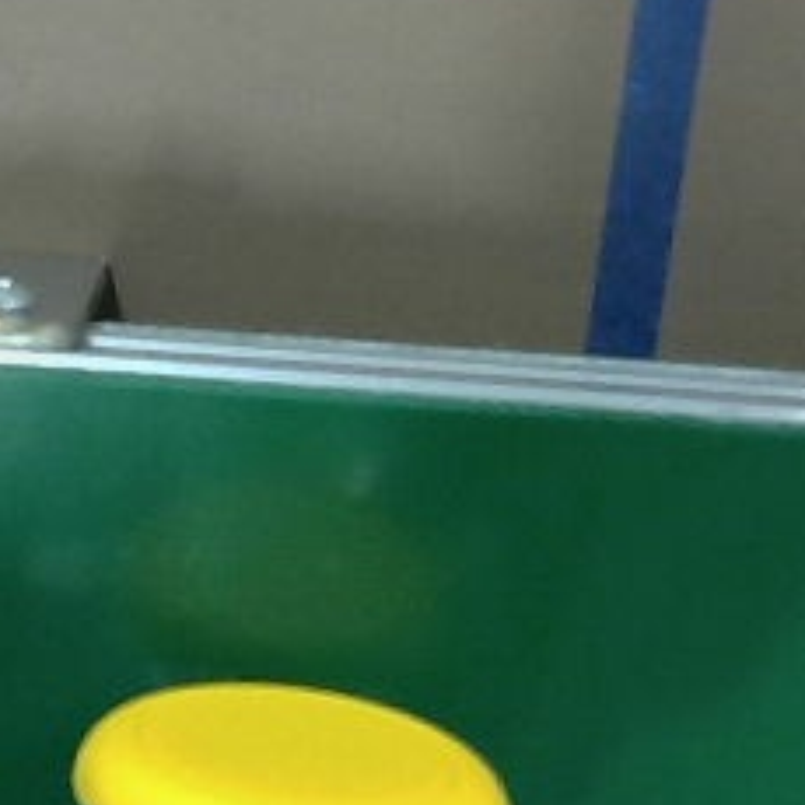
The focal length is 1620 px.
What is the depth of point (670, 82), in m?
0.23
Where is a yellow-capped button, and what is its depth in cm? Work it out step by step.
Position in the image: (292, 796)
Endpoints: (82, 801), (505, 801)
Apparent size = 505 - 82 = 423 px
Actual size ≈ 3.8 cm
Distance from the camera = focal length × actual size / apparent size = 1620 × 3.8 / 423 = 14.6 cm
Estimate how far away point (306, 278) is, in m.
0.23
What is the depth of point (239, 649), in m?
0.17
